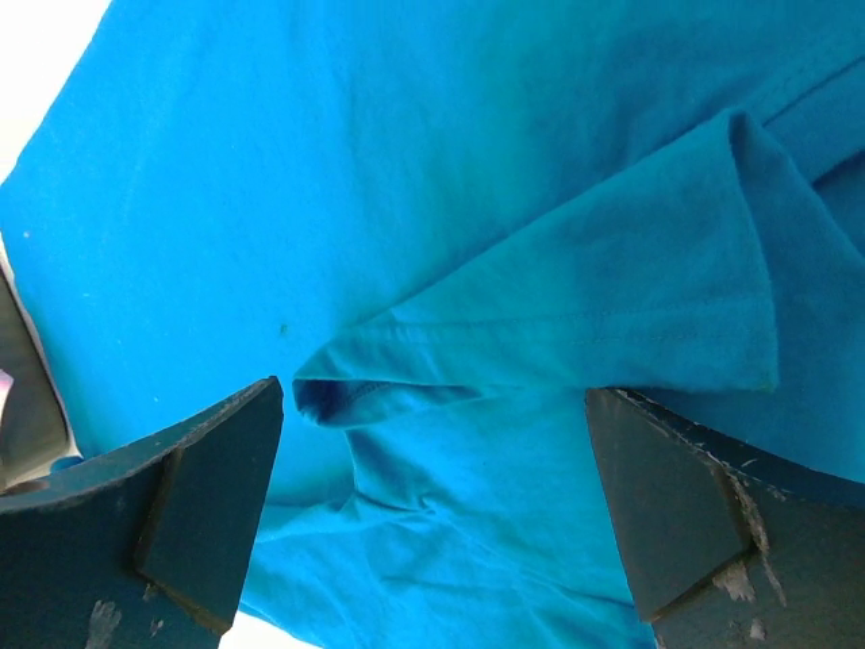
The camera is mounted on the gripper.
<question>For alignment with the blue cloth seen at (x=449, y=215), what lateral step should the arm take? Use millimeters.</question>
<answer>right 5</answer>
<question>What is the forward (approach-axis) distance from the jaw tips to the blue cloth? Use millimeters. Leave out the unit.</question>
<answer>51</answer>
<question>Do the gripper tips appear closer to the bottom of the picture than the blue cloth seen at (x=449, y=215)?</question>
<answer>yes</answer>
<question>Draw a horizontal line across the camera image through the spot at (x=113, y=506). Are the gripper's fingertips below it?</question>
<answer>no</answer>
